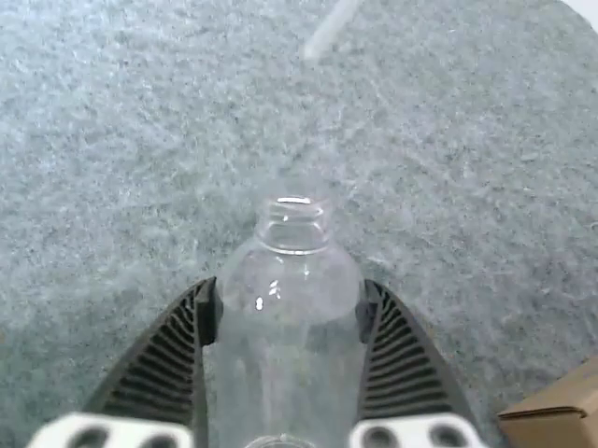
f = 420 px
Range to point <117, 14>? 0.270 meters.
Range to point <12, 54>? 0.240 meters.
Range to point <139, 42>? 0.263 meters.
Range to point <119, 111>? 0.238 meters.
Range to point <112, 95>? 0.241 meters.
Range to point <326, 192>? 0.239 meters.
